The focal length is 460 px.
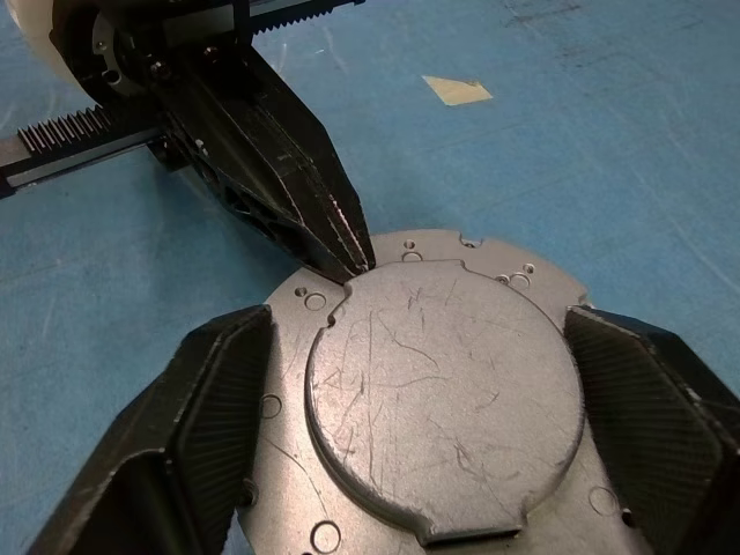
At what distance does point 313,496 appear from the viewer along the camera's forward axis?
76 millimetres

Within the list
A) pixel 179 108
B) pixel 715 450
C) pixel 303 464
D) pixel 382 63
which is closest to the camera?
pixel 715 450

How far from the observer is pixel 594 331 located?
0.085 m

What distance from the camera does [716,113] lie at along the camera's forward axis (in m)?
0.231

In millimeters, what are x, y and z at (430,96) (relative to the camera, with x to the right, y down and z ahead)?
(34, -96, 239)

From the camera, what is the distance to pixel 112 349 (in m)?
0.156

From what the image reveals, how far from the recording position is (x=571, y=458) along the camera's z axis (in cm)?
7.7

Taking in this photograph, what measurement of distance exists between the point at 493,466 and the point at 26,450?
0.462 ft

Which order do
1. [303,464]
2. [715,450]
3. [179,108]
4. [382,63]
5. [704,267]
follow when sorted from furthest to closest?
[382,63] > [704,267] > [179,108] > [303,464] > [715,450]

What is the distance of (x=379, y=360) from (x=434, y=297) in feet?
0.059

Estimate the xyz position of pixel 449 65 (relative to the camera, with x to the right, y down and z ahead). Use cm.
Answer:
(4.8, -12.2, 25.8)

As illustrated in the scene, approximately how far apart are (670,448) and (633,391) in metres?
0.010

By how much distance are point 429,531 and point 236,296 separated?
11.8cm

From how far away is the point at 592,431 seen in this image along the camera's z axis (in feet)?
0.272

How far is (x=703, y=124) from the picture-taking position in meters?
0.226

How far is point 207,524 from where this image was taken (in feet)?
0.210

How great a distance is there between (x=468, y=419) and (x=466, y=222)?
0.120m

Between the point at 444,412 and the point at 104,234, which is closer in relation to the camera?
the point at 444,412

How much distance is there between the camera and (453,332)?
9.0 centimetres

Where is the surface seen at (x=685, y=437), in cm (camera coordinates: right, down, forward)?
(4.5, 2.2, 6.3)

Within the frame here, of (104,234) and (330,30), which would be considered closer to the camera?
(104,234)

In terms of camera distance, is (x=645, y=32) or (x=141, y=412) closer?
(x=141, y=412)

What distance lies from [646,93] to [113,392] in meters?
0.287
